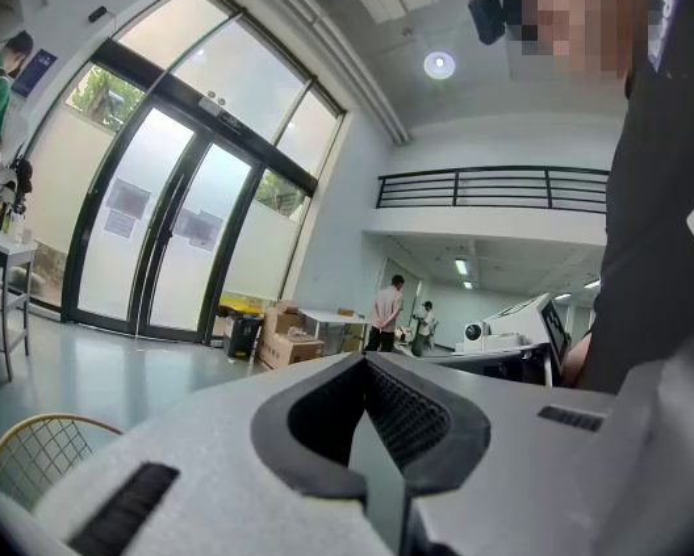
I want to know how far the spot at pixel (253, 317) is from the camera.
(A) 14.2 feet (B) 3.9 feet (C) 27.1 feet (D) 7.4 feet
D
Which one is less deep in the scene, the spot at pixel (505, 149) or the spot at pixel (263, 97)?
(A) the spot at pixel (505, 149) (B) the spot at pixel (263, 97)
B
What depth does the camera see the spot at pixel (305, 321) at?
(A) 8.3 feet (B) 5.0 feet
A
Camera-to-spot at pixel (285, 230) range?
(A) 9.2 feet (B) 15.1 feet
A
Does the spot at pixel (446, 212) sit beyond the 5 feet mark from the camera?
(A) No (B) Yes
B
